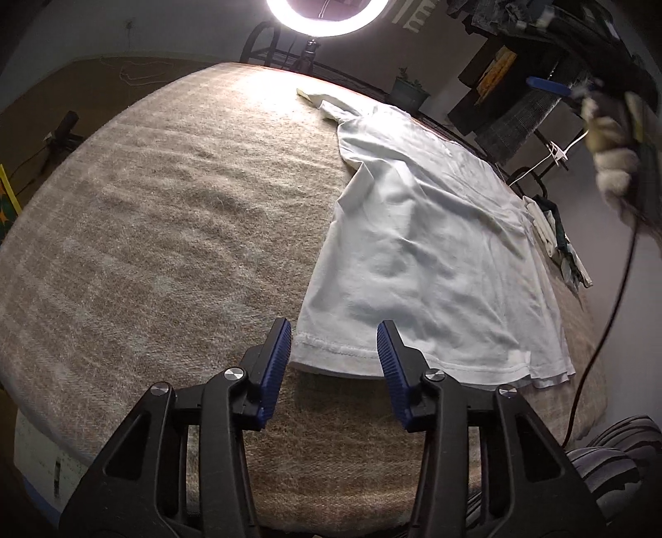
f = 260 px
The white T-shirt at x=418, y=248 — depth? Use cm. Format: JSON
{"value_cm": 21.1}
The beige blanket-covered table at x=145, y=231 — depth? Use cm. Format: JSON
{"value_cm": 14.2}
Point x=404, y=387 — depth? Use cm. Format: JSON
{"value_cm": 7.5}
